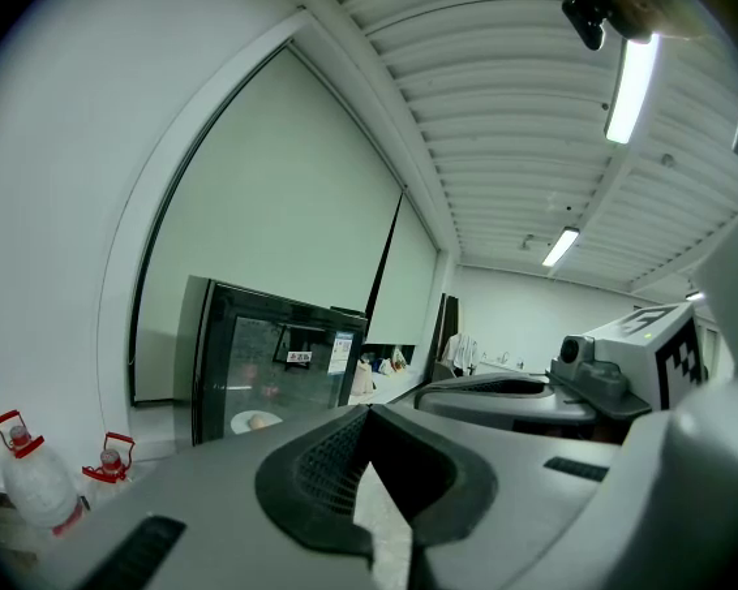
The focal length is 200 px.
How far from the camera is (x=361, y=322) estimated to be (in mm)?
515

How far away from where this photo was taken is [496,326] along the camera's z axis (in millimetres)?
3528

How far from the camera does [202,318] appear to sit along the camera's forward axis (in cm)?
25.1

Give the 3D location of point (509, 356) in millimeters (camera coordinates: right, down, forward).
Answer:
(2751, 1160, 3266)

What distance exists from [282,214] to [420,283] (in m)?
2.32

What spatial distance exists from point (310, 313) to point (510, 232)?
349.2cm

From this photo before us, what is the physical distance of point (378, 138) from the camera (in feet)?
5.06

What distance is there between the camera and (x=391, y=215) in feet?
6.61

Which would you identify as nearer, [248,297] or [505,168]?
[248,297]

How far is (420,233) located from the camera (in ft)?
8.90

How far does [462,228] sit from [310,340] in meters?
3.46

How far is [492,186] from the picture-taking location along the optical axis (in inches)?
79.19

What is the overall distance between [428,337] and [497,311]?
1652 millimetres

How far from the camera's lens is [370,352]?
2567 millimetres

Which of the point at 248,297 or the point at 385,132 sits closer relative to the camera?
the point at 248,297

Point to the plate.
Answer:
(243, 423)

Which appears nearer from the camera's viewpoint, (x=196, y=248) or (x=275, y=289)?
(x=196, y=248)

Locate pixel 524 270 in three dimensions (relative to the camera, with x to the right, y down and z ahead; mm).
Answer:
(3169, -557, 3420)
